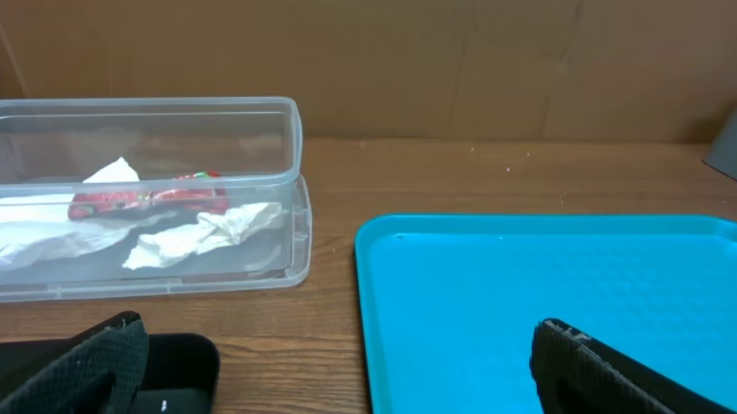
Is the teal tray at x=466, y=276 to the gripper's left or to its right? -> Confirmed: right.
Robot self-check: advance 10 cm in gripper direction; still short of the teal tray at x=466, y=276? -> Yep.
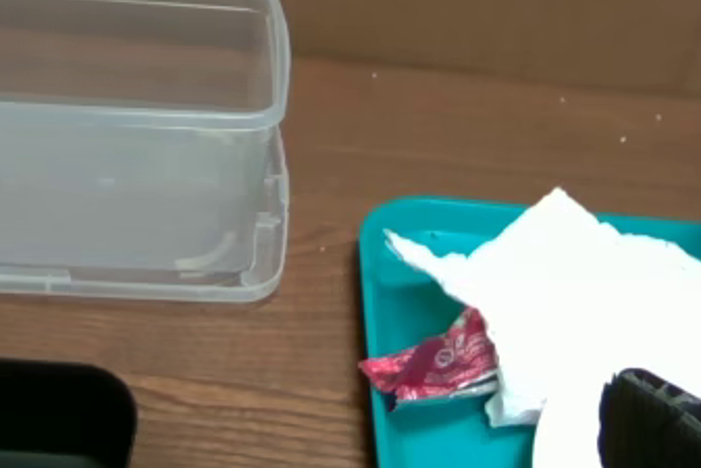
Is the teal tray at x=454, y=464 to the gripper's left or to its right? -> Confirmed: right.
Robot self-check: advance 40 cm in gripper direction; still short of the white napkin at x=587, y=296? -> Nope.
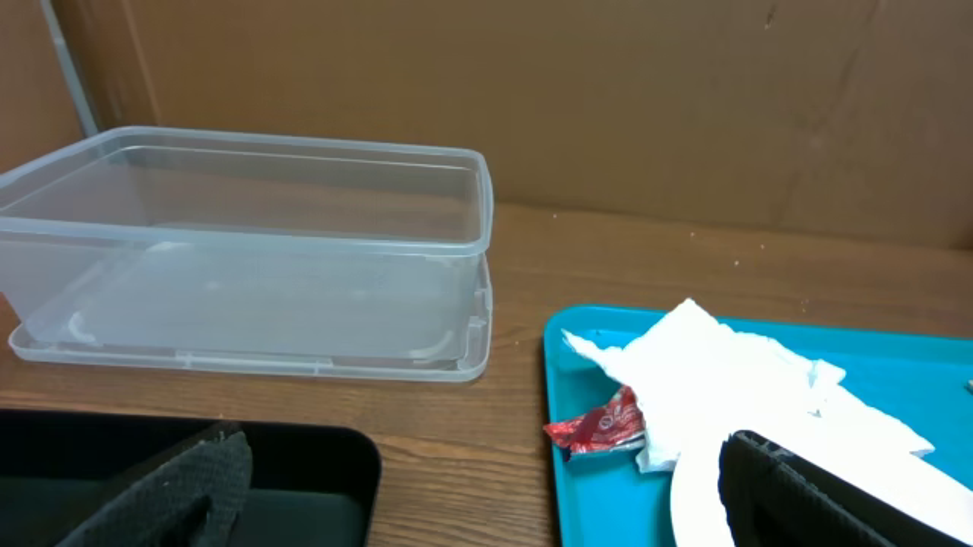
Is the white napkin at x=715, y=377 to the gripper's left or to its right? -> Confirmed: right.
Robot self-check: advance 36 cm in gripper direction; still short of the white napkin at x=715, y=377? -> Nope.
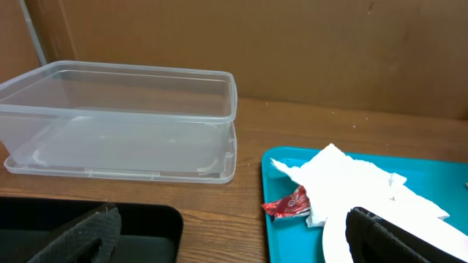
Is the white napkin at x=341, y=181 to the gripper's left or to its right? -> Confirmed: right.
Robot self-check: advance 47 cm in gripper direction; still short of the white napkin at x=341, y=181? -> Nope.
